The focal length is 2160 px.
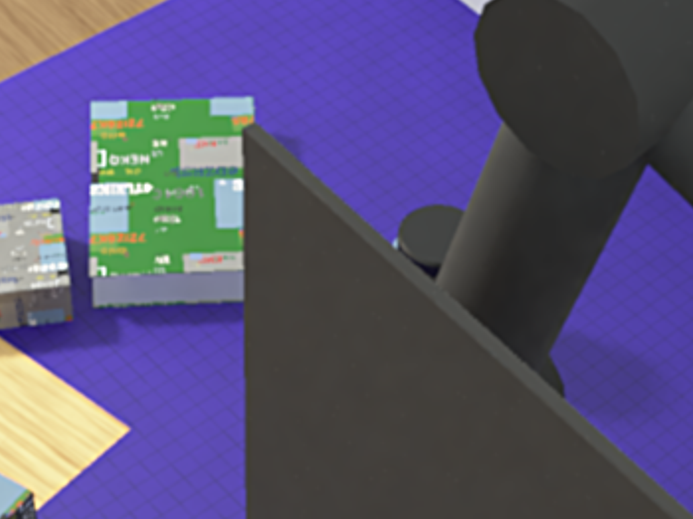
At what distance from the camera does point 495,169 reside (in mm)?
1113

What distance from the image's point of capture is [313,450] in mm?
1140

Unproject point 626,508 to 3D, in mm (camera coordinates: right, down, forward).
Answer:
(118, 104, 909)

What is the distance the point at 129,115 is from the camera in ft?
5.602

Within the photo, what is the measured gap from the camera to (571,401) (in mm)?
1566

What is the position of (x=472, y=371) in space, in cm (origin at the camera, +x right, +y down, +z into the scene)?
(5.6, 5.0, 96.2)

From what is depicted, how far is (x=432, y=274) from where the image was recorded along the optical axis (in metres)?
1.528

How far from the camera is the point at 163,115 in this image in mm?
1709

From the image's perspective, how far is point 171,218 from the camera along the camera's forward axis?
1632 mm

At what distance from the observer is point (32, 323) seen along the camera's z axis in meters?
1.601

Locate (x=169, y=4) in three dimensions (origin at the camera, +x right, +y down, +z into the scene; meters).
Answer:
(-0.152, -0.218, 1.854)

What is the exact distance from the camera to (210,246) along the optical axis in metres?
1.614
